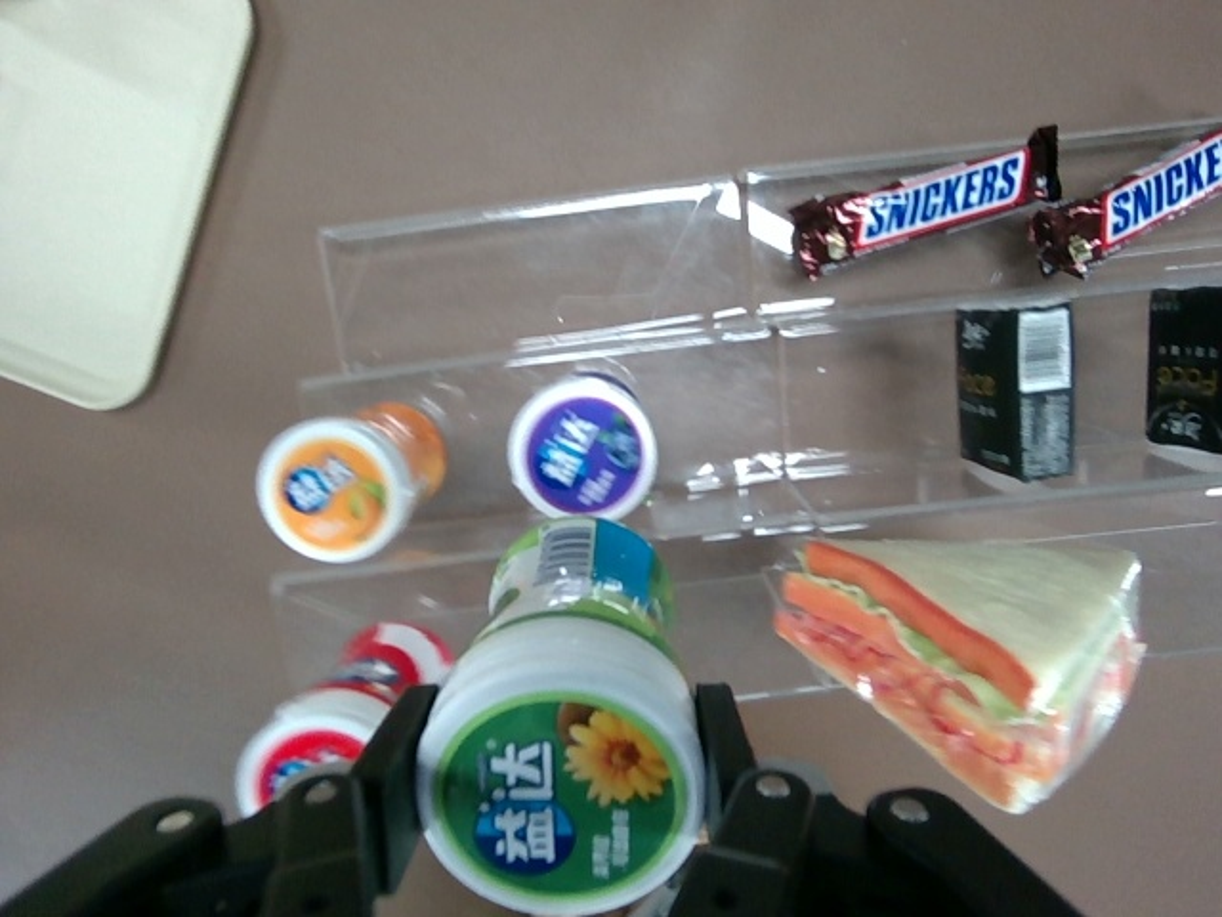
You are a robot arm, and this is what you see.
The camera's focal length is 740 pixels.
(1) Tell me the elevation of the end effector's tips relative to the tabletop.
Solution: I'd estimate 30.1 centimeters.
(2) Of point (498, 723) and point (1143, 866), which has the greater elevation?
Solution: It's point (498, 723).
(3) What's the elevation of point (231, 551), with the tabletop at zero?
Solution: It's 0.0 centimeters up.
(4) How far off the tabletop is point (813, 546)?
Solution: It's 15.9 centimeters up.
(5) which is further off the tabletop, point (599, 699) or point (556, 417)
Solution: Point (599, 699) is higher.
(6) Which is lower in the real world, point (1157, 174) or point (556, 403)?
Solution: Point (1157, 174) is lower.
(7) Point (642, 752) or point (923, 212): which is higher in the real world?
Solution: It's point (642, 752).
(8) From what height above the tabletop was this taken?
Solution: The camera is at 44.5 centimeters.
